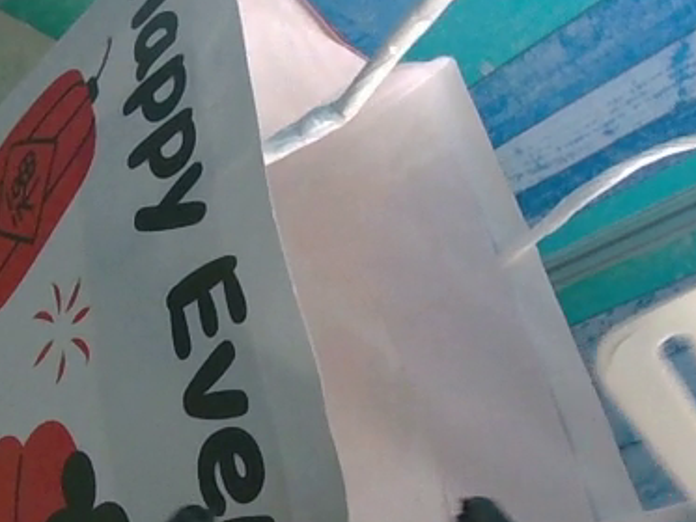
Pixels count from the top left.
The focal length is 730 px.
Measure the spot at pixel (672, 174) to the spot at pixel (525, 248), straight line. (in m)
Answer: 0.692 m
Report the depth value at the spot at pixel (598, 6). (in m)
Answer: 0.586 m
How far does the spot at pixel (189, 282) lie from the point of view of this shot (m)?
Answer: 0.132 m
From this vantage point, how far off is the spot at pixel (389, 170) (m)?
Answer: 0.225 m
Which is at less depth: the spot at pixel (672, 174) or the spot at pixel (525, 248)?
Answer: The spot at pixel (525, 248)
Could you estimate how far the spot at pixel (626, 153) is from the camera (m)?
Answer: 0.769 m
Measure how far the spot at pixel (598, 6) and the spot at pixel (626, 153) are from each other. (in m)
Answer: 0.223 m
